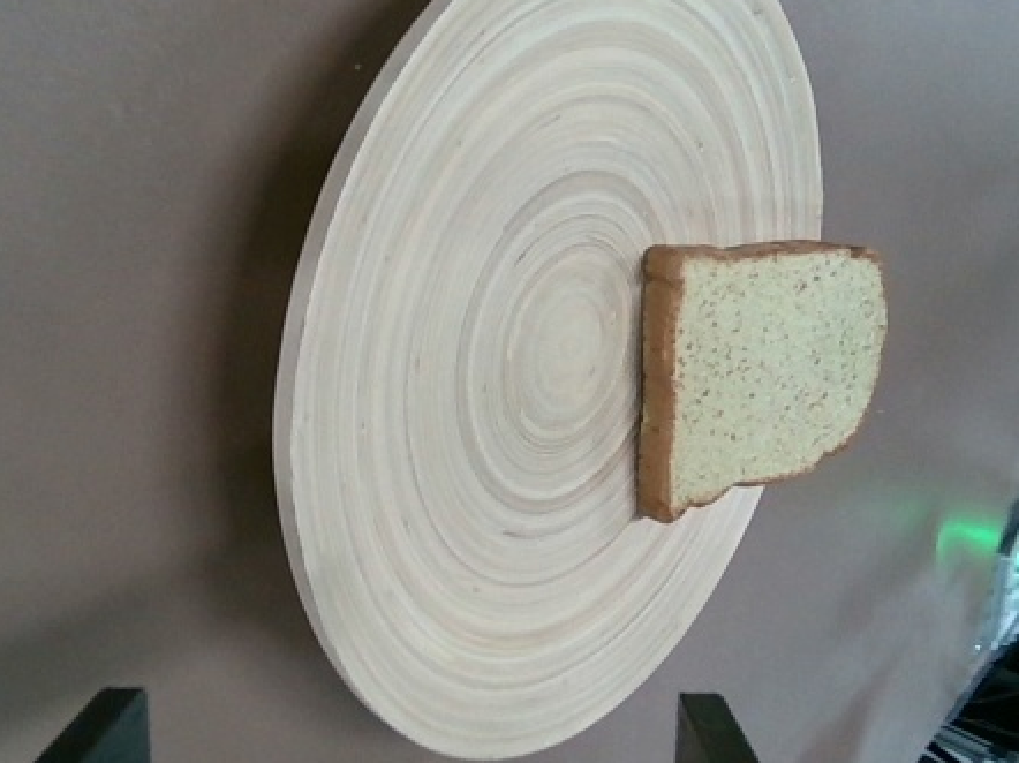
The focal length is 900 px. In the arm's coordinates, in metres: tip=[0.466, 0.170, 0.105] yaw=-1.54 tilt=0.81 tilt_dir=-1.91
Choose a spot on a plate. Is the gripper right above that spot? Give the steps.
Plate: pixel (489, 270)
Spot straight below the gripper: (143, 508)
Offset right in the picture: about 0.123 m
Offset up in the picture: about 0.043 m
Picture right, in the arm's axes = (cos(yaw), sin(yaw)) = (cos(-1.54), sin(-1.54)) = (0.031, -1.000)
Picture up, in the arm's axes = (-sin(yaw), cos(yaw)) = (1.000, 0.031)
Move = offset right * picture right + offset up * picture up = 0.123 * (0.031, -1.000) + 0.043 * (1.000, 0.031) = (0.047, -0.122) m
Goal = tip + move = (0.466, 0.170) + (0.047, -0.122) = (0.513, 0.048) m
Distance to move = sqrt(0.047^2 + (-0.122)^2) = 0.131 m
Lined up (within 0.02 m)? 0.131 >= 0.02, so no
